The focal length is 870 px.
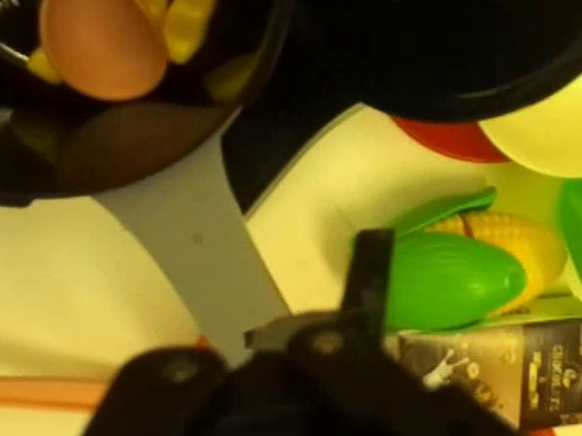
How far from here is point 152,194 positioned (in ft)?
0.712

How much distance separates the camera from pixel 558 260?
30.4 cm

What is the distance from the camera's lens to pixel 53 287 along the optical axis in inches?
12.31

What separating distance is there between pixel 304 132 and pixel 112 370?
11.9 centimetres

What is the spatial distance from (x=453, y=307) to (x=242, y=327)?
7.5 cm

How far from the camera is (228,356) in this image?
0.804ft

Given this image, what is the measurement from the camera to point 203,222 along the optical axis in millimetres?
222

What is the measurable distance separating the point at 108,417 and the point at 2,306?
21.8cm

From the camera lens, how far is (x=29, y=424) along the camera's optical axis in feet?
1.090

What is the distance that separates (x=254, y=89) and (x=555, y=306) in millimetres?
165

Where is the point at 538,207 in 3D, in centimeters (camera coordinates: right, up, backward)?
(9.0, 0.3, -30.9)

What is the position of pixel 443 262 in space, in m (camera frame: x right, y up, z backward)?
(0.049, -0.014, -0.277)

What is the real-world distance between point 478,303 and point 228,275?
0.092 meters

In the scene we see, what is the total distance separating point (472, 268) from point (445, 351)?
0.130 feet

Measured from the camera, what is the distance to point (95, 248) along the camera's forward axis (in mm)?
308

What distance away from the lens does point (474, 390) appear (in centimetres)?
31.1

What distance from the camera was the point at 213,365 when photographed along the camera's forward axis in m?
0.117

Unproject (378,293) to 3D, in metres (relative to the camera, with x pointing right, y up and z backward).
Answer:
(0.014, -0.011, -0.134)
